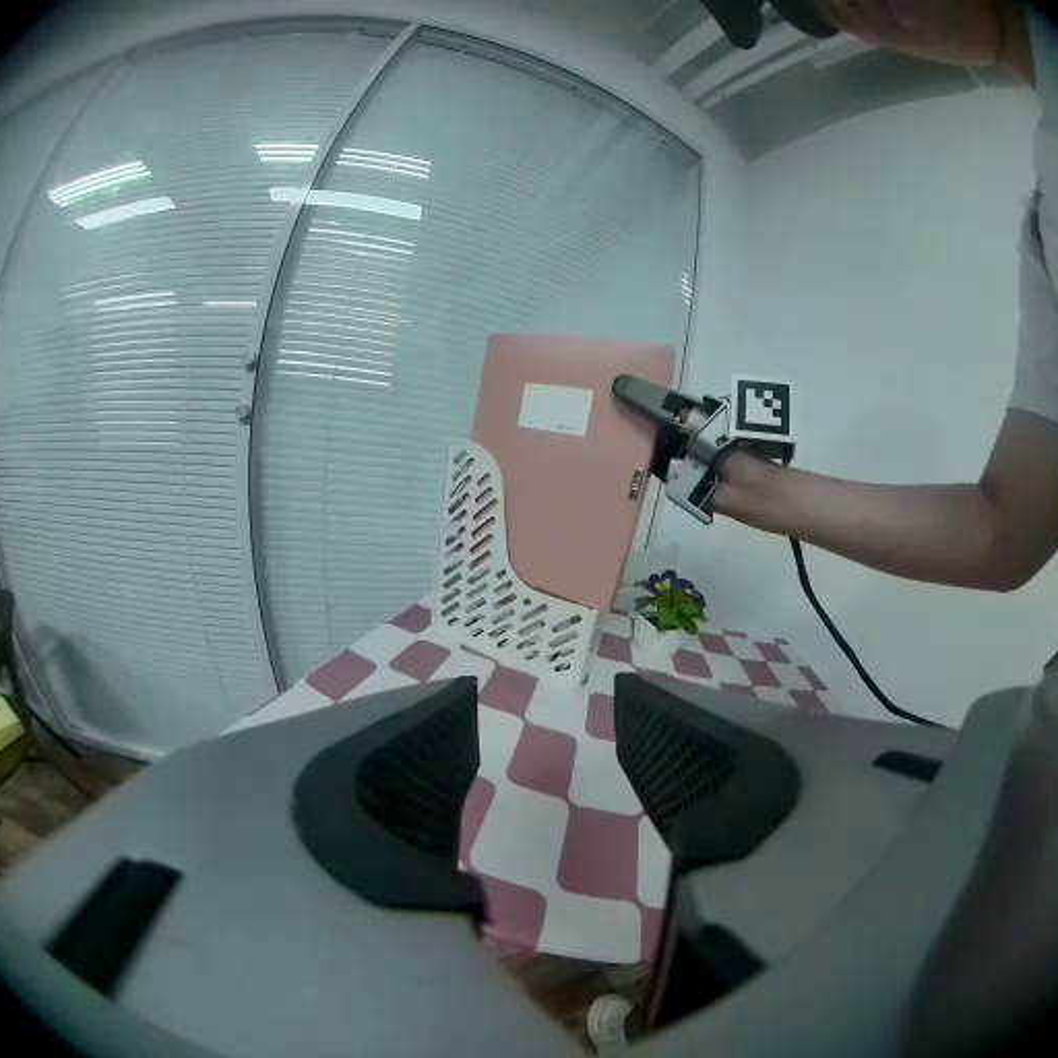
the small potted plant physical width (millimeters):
107
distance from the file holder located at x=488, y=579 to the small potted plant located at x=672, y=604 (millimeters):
281
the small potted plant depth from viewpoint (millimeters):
459
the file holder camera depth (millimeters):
429
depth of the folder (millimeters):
369
